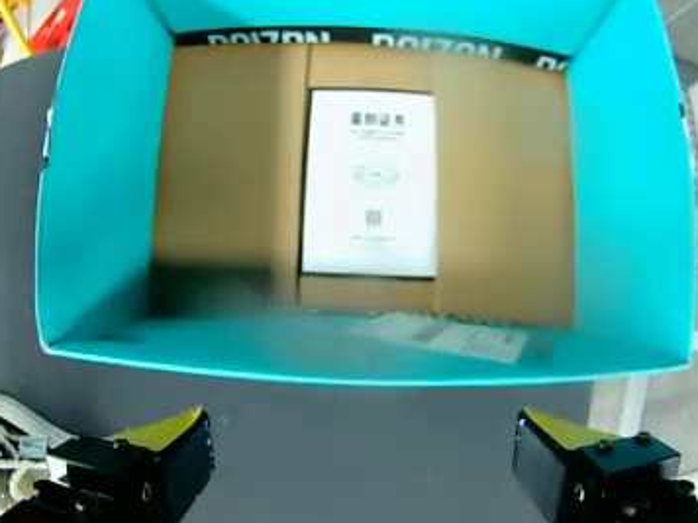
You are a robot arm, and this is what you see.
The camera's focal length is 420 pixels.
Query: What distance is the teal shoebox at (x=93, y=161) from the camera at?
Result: 23.6 cm
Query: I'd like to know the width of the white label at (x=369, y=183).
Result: 11.2 cm
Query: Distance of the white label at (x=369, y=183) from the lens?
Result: 34.7 cm
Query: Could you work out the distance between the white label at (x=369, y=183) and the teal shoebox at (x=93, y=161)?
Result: 22.3 cm
